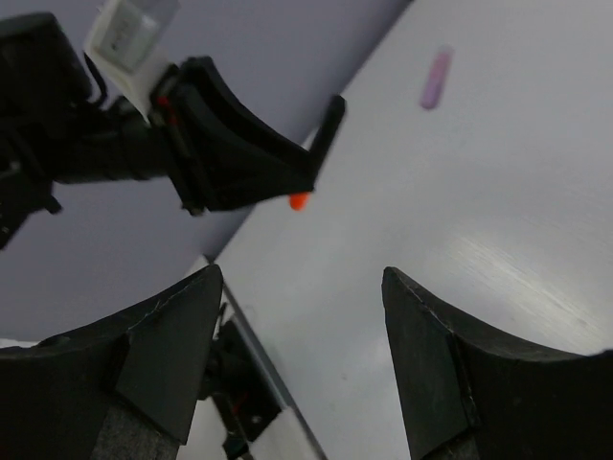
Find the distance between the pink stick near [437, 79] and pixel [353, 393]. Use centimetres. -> around 48.4 centimetres
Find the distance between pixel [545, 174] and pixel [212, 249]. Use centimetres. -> around 63.4 centimetres
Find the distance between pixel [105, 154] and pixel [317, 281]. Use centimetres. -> around 38.6 centimetres
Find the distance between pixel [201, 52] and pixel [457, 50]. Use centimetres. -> around 41.7 centimetres
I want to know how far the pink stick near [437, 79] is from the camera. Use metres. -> around 0.591 metres
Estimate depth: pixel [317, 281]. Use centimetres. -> around 59.7 centimetres
